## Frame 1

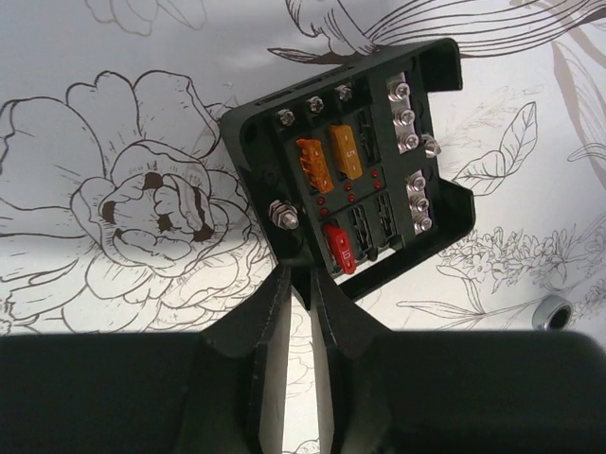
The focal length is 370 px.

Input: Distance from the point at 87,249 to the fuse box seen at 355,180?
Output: 10.4 centimeters
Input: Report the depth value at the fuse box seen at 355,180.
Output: 14.4 centimeters
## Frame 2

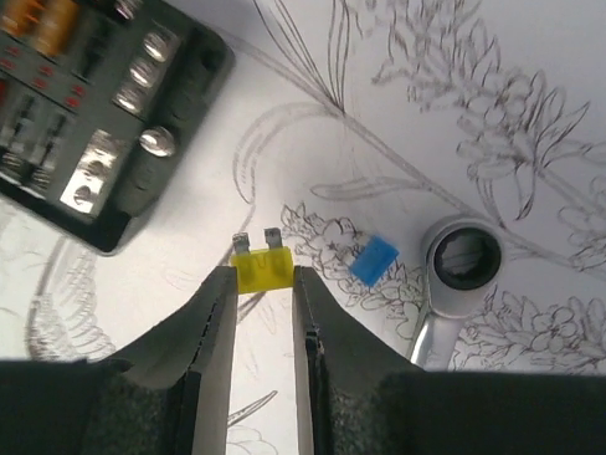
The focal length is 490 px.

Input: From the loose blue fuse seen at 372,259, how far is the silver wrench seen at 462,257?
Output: 3.7 centimeters
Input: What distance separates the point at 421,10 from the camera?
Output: 18.1 centimeters
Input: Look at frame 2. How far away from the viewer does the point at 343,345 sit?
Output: 8.7 centimeters
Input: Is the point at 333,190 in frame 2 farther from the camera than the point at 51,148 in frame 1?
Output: Yes
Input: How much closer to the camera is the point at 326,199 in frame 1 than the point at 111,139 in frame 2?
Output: 2.3 centimeters
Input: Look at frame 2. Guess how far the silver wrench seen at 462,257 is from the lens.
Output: 20.5 centimeters
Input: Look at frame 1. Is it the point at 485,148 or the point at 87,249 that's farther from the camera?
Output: The point at 485,148
